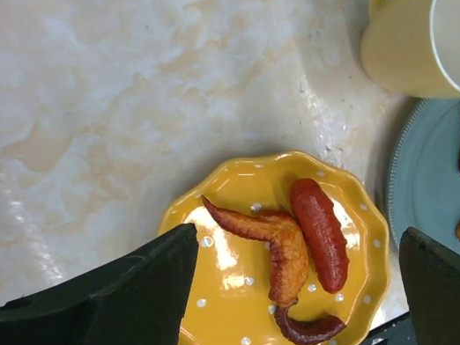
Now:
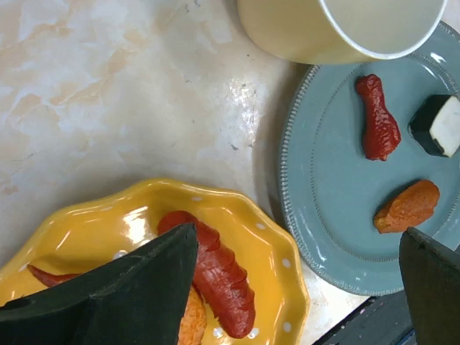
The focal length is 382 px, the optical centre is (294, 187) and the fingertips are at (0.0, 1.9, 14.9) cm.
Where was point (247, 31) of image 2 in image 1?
[363, 61]
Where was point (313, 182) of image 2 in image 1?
[413, 184]
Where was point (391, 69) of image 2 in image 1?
out of view
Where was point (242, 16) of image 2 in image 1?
[363, 50]
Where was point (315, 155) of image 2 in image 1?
[419, 162]
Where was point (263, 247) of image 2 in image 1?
[359, 227]
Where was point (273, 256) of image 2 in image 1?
[366, 236]
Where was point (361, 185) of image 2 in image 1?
[452, 196]
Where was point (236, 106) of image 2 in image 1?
[334, 116]
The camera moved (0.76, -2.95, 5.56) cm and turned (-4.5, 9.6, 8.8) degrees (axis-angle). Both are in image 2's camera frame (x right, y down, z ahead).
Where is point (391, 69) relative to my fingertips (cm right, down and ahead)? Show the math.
Match in image 1: out of view, so can't triangulate
Depth by eye ≈ 29.5 cm
Right of the camera = (x - centre x) * depth / focal length = (391 - 294) * 29.5 / 382 = 7.5 cm
Down from the camera = (y - centre y) * depth / focal length = (69 - 187) * 29.5 / 382 = -9.1 cm
From the fingertips = (right, down, depth) - fingertips = (7.5, -9.1, 29.5) - (0.0, 1.9, 14.9) = (7.5, -11.0, 14.6) cm
If I closed now, would that point be between the fingertips? no
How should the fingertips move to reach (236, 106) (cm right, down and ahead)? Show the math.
Match in image 1: (334, 116)
Lens distortion: small
Without the rotation = (334, 116) rotated by (4.5, -9.6, -8.8) degrees = (256, 84)
Disparity in y = 84 - 106 = -22 px
Pixels from centre = 84 - 187 = -103 px
Depth = (focal length * move down - pixels from centre * move ahead) / disparity = (382 * (-2.95) - (-103) * 5.56) / (-22) = (-1126.9 - (-572.68)) / (-22) = -554.22 / (-22) = 25.2 cm
Right of the camera = (x - centre x) * depth / focal length = (236 - 294) * 25.2 / 382 = -3.8 cm
Down from the camera = (y - centre y) * depth / focal length = (106 - 187) * 25.2 / 382 = -5.3 cm
From the fingertips = (right, down, depth) - fingertips = (-3.8, -5.3, 25.2) - (0.0, 1.9, 14.9) = (-3.8, -7.2, 10.3) cm
If I closed now, would that point be between the fingertips? no
